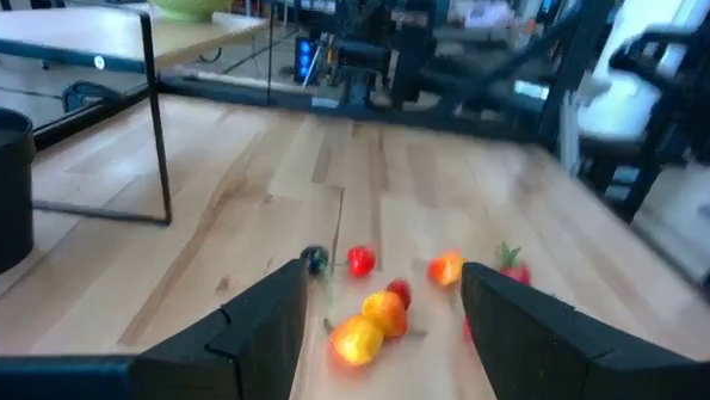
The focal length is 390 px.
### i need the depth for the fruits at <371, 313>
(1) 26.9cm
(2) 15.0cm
1

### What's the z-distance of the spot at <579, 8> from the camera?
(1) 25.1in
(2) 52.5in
1

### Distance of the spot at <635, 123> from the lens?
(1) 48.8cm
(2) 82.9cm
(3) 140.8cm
2

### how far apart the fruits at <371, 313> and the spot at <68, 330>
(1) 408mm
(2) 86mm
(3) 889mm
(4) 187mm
4

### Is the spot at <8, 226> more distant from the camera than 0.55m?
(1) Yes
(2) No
2

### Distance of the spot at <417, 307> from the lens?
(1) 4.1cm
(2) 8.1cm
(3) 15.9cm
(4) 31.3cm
4

